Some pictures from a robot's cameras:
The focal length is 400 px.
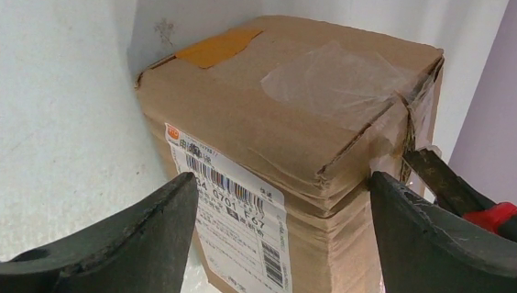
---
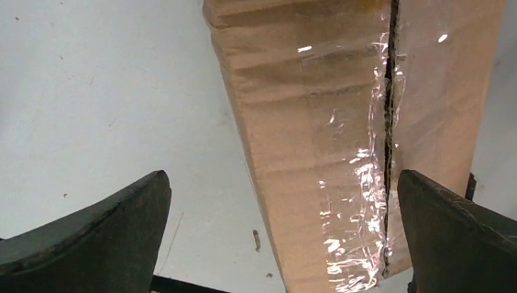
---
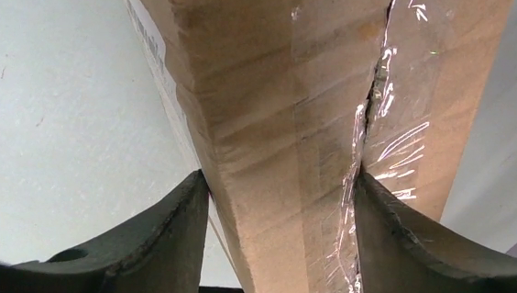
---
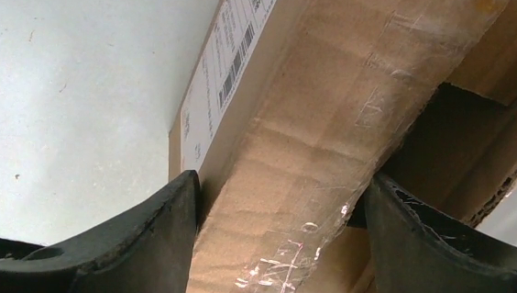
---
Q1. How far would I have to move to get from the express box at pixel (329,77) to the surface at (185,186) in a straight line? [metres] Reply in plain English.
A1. The distance is about 0.057 m.

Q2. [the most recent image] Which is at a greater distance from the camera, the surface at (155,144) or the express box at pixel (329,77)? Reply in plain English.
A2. I'd go with the surface at (155,144).

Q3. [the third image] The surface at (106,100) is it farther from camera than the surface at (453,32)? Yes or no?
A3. yes

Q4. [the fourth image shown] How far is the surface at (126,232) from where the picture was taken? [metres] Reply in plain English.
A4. Roughly 0.091 m.

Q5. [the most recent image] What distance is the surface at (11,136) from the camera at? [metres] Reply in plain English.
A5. Approximately 0.226 m.

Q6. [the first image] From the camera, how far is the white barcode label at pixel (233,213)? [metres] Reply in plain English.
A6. 0.185 m or so.

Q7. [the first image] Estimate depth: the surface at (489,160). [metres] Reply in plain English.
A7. Somewhere near 0.688 m.

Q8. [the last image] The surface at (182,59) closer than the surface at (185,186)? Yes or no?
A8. no

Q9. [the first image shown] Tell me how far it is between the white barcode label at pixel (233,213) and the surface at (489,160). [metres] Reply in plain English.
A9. I'd say 0.664 m.

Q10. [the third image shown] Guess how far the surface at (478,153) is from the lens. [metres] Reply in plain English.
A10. About 0.412 m.

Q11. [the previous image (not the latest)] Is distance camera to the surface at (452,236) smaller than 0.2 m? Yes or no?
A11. yes

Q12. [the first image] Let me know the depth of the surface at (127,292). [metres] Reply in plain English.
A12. Looks like 0.088 m.

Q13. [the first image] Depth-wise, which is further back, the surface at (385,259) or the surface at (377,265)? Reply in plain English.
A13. The surface at (377,265) is deeper.

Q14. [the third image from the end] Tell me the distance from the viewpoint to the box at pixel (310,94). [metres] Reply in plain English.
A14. Close to 0.134 m.

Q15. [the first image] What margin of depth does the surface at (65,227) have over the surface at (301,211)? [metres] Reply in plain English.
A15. It's 0.066 m farther away.

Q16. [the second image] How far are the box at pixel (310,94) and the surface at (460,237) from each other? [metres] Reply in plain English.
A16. About 0.065 m.

